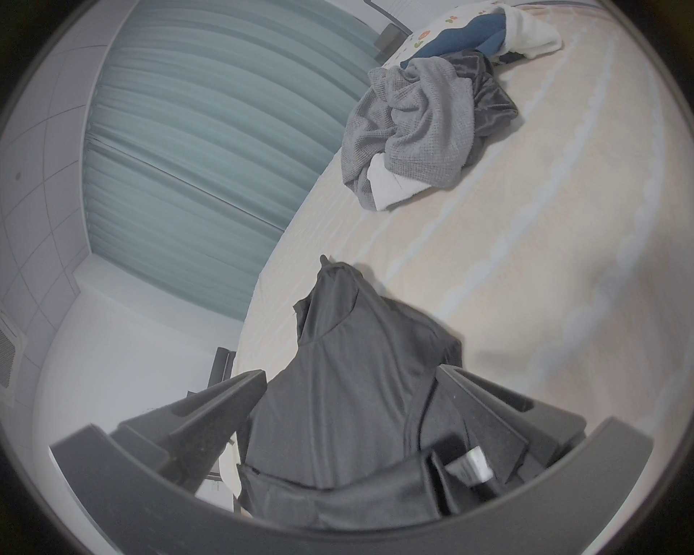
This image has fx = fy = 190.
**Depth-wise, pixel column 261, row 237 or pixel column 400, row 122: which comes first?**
Pixel column 400, row 122.

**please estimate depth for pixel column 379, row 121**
About 0.23 m.

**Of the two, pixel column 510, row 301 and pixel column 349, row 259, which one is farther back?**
Pixel column 349, row 259.

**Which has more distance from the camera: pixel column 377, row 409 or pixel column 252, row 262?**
Pixel column 252, row 262.

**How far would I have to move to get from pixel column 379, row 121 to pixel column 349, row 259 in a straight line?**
About 0.23 m.

